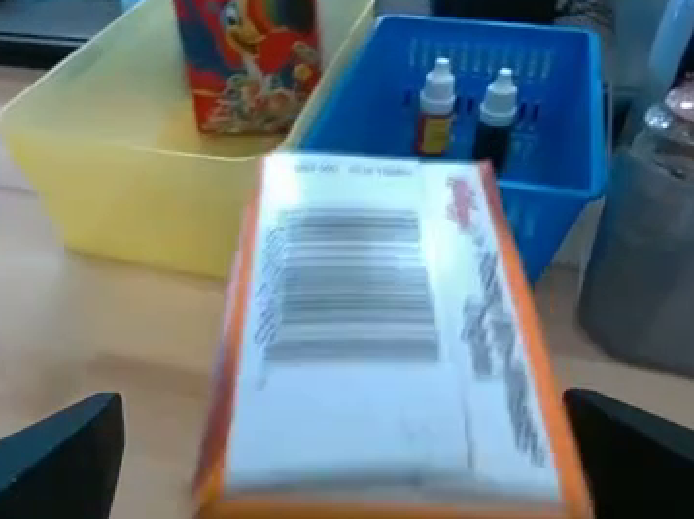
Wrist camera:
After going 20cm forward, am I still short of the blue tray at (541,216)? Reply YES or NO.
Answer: NO
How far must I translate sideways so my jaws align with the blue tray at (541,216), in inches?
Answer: 3.1in to the right
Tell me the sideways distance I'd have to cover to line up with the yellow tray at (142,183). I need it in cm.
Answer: 7.3cm to the left
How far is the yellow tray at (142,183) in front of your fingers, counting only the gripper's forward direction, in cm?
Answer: 15.7cm
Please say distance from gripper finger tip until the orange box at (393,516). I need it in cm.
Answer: 4.5cm
